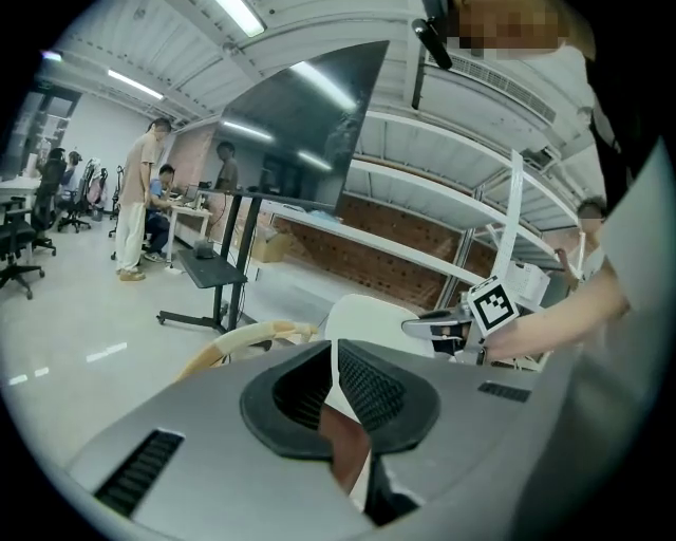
Need depth of the backrest seen at (246,339) from the camera. Give it in centimeters. Answer in JSON. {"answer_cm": 30.6}
Need depth of pixel (332,164) from the camera. Give it in centimeters. Answer in JSON. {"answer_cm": 38.5}
Need depth of pixel (382,263) from the camera. Give it in centimeters. Answer in JSON. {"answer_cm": 150.4}
Need depth of pixel (292,140) from the camera. Give it in centimeters. Answer in JSON. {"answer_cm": 44.4}
Need depth of pixel (330,170) from the camera. Give it in centimeters. Answer in JSON. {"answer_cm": 38.9}
Need depth of pixel (295,295) from the camera. Give it in centimeters. Answer in JSON. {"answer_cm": 175.9}
